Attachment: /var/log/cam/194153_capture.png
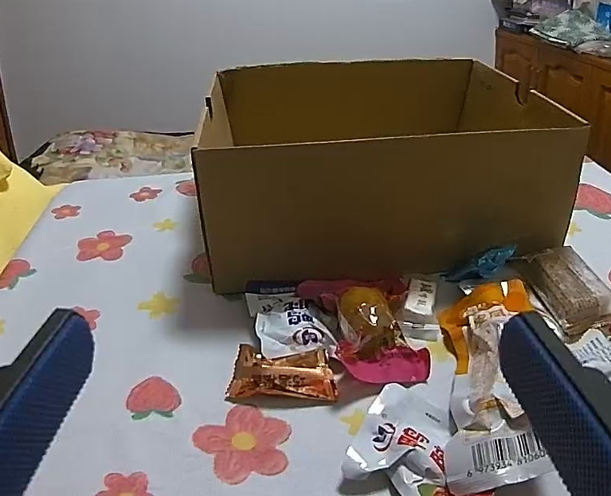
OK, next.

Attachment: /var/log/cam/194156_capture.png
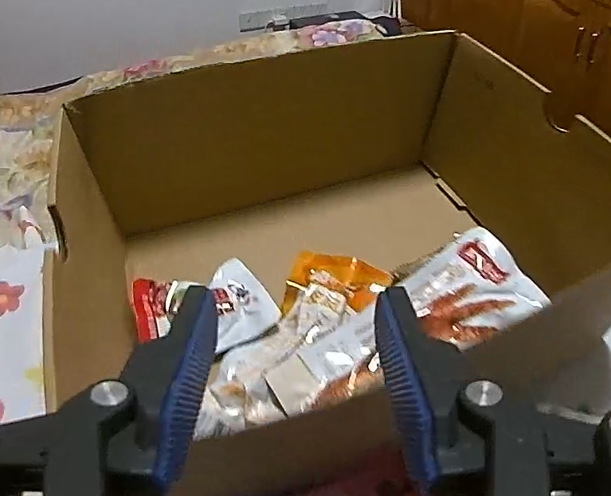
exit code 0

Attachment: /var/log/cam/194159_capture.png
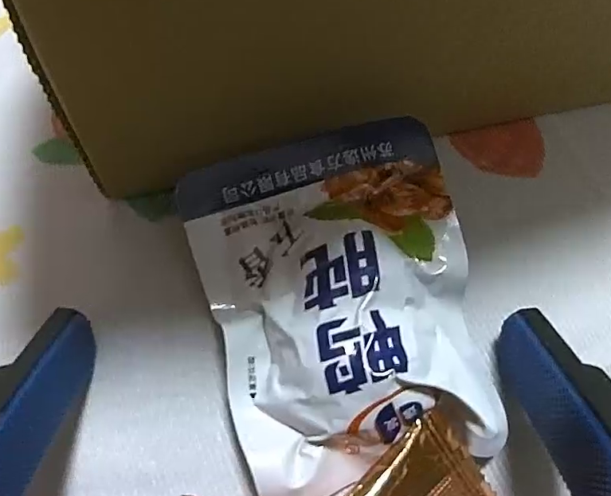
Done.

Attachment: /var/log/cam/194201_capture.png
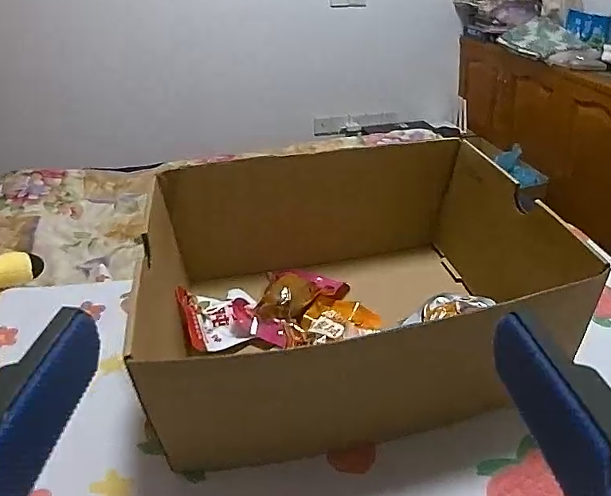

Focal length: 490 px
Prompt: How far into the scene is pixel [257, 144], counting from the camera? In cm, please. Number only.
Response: 220.1

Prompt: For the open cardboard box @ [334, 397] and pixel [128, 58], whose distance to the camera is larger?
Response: pixel [128, 58]

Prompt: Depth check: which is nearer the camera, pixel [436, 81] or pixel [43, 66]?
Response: pixel [43, 66]

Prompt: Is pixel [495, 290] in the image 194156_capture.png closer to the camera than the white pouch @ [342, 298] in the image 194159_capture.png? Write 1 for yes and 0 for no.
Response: 0

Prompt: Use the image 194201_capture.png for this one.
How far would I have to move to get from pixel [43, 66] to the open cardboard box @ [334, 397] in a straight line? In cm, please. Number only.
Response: 205.5

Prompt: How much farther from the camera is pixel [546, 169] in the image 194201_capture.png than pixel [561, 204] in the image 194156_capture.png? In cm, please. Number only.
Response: 145.1

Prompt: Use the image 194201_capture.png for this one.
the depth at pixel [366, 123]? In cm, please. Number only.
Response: 226.9

